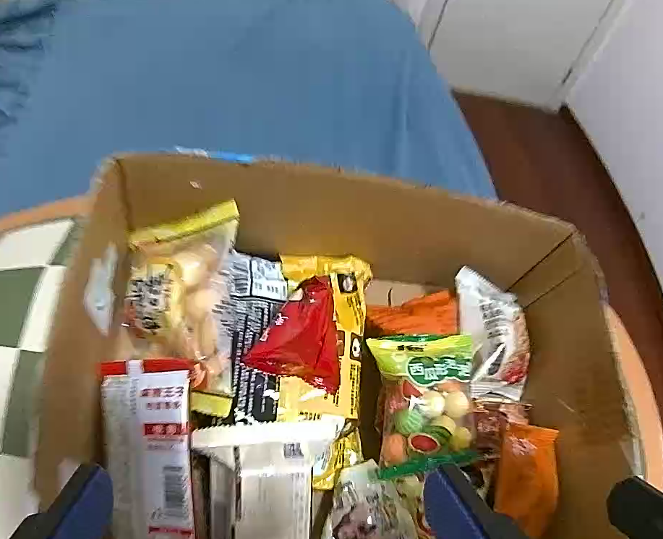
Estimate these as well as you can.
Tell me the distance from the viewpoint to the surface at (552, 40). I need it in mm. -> Approximately 1634 mm.
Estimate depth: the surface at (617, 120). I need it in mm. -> Roughly 1667 mm from the viewpoint.
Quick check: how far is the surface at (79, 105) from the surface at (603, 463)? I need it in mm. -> My estimate is 1080 mm.
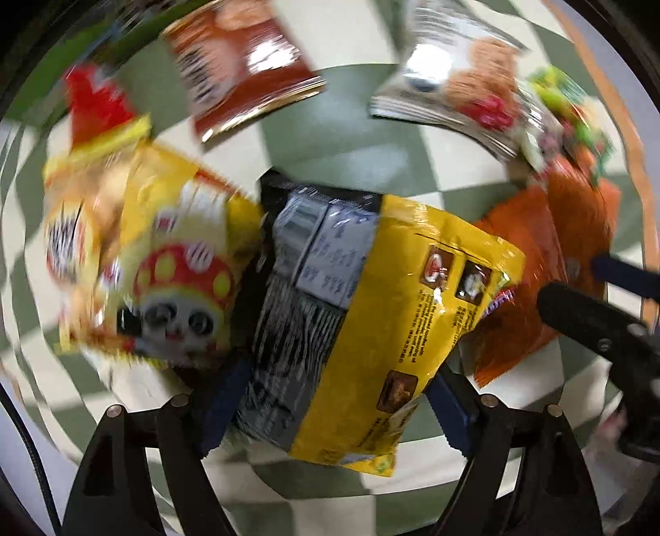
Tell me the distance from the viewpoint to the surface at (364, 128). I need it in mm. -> Approximately 124 mm.
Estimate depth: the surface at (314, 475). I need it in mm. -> Roughly 138 mm from the viewpoint.
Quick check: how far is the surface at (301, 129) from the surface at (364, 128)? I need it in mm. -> My estimate is 36 mm.
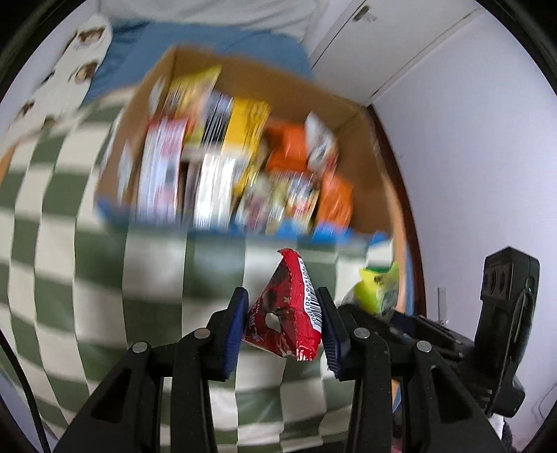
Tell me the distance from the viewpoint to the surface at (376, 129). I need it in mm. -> Approximately 1882 mm.
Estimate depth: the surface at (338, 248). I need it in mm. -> Roughly 352 mm from the viewpoint.
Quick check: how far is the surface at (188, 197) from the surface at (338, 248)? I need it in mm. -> My estimate is 248 mm.
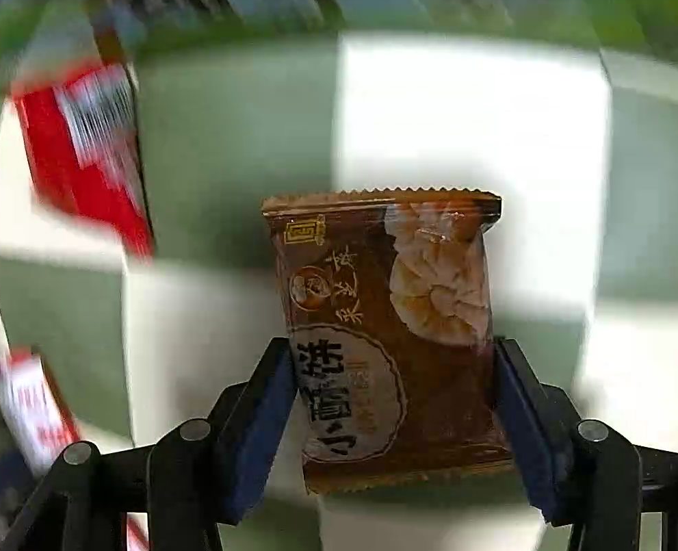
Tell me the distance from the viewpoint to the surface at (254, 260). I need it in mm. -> Approximately 146 mm.
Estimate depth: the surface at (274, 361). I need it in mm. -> Roughly 108 mm from the viewpoint.
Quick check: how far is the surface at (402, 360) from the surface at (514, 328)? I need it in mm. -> My estimate is 45 mm.
